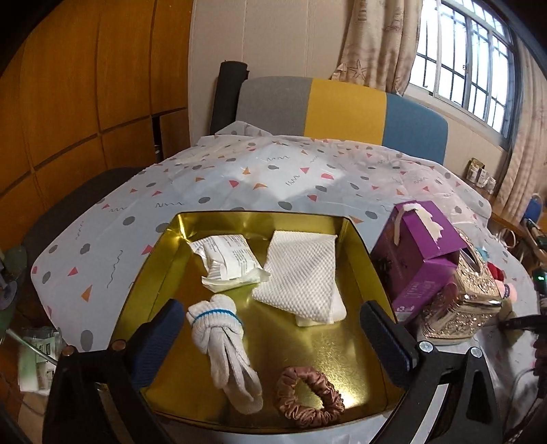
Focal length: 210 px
- Tell me the distance between the colour-block chair at (341, 108) and the brown scrunchie at (309, 395). Give it in cm. Tell me briefly.
- Estimated: 106.6 centimeters.
- What's the depth to the colour-block chair at (341, 108) (cm)? Tell me briefly.
- 82.7 centimeters from the camera.
- Give the depth of the purple box at (421, 259) relative to the camera. Give it in cm. Tell me briefly.
- Roughly 16.4 centimeters.
- Tell me the distance from the camera to the gold tin tray at (160, 259). Give it in cm. Tell me briefly.
- 26.2 centimeters or so.
- Give me the range from the camera to the brown scrunchie at (309, 395). Give it in cm. Answer in a sentence.
- It's about 16.1 centimeters away.
